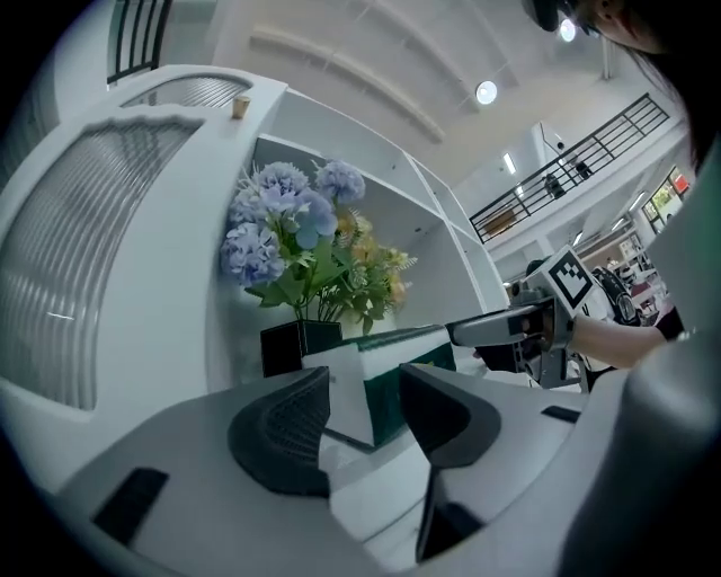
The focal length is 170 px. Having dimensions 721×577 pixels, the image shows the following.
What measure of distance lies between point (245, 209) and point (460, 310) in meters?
0.386

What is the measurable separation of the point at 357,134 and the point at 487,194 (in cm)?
529.5

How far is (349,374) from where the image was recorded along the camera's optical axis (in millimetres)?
103

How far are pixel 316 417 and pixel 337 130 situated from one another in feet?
1.950

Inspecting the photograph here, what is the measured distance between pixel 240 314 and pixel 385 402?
0.227 meters

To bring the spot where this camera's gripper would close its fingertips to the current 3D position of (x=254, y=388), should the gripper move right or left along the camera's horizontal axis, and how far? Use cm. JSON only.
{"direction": "left", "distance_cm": 5.4}

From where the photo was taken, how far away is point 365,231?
0.275 m

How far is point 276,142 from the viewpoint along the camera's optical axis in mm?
155

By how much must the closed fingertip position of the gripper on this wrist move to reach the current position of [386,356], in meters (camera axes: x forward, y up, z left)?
(0.016, -0.002, -0.012)

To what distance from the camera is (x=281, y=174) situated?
0.125 meters

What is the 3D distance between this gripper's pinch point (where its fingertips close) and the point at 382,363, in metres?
0.007

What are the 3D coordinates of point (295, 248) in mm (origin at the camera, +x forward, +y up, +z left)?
(135, 32, 55)

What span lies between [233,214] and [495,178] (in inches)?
233.91

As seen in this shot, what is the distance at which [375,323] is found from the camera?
427mm

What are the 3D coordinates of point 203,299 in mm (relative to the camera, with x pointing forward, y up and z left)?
(64, -6, 76)

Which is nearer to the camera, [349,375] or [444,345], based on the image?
[349,375]

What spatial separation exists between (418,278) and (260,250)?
0.386 m

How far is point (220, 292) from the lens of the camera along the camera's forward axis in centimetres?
9.7

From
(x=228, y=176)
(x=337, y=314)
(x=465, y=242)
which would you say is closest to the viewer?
(x=228, y=176)

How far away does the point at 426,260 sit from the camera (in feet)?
1.325

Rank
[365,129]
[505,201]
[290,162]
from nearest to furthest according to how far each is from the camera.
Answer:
[290,162] → [365,129] → [505,201]

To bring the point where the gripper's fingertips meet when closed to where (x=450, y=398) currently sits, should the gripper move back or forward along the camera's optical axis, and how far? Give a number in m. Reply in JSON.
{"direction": "back", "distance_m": 0.055}

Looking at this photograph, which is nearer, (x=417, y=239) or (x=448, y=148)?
(x=417, y=239)

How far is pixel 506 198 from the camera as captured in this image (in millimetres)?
3194

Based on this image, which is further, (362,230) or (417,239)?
(417,239)

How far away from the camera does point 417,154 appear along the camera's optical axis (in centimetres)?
434.6

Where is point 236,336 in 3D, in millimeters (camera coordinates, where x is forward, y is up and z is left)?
(199, -69, 173)
